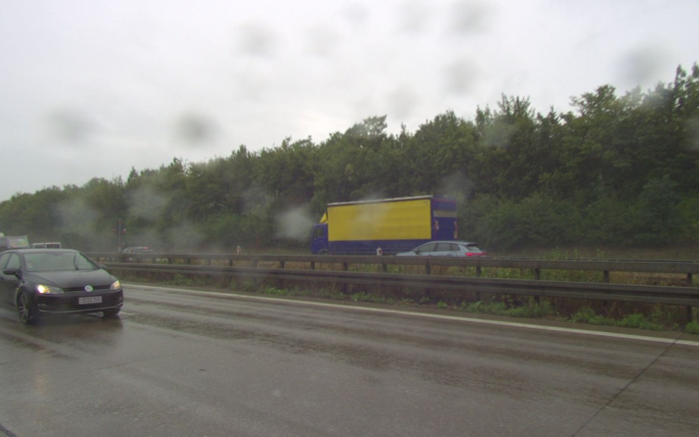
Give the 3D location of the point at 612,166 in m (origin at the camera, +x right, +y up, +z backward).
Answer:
(18.11, 3.45, -34.64)

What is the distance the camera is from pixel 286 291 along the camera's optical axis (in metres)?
15.0

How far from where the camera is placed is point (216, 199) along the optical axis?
68861 mm

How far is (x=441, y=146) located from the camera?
138ft

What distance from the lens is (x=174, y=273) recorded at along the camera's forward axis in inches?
741

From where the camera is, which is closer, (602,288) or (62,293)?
(602,288)

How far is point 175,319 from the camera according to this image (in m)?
10.4

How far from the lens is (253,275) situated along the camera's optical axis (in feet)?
51.8

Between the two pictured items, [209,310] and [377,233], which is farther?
[377,233]

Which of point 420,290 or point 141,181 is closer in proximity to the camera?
point 420,290

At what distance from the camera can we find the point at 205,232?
59.5m

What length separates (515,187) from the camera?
3866 cm

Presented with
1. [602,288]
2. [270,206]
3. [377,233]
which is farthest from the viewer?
[270,206]

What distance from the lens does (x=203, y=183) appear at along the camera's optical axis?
2505 inches

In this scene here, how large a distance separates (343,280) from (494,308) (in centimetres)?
430

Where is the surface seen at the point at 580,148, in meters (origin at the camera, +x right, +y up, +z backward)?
(15.60, 4.61, -34.01)

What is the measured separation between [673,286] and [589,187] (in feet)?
93.2

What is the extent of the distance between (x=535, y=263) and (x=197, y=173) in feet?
191

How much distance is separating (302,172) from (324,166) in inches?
106

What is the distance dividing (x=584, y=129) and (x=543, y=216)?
629 centimetres

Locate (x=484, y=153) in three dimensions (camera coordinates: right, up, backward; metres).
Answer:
(10.47, 4.90, -38.95)

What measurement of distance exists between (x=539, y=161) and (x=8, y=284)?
3498 centimetres

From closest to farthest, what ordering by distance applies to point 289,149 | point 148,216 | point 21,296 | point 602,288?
point 602,288 → point 21,296 → point 289,149 → point 148,216
